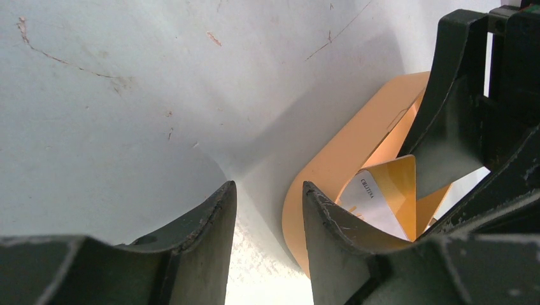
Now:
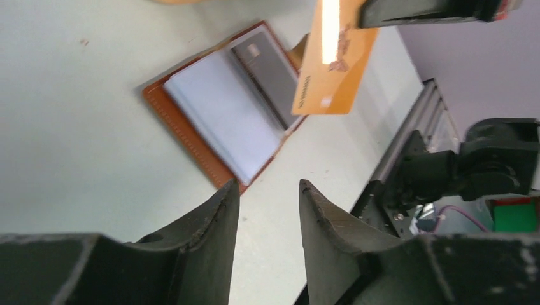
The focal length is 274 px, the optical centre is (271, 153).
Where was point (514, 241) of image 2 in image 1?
on the gripper
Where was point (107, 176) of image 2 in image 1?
out of view
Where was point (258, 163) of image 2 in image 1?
out of view
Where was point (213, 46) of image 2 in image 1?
hidden
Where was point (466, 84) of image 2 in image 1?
out of view
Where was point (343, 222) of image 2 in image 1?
on the gripper
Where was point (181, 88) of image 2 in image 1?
out of view
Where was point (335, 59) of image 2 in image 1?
out of view
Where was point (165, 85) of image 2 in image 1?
out of view
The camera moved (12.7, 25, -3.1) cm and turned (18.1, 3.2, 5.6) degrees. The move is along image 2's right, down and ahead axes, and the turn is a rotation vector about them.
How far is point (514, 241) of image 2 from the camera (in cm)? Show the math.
Match in image 1: it moves with the camera, so can't triangulate
Depth ≈ 3.3 cm
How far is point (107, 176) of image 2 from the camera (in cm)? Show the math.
Match in image 1: out of view, so can't triangulate
Depth ≈ 16.2 cm
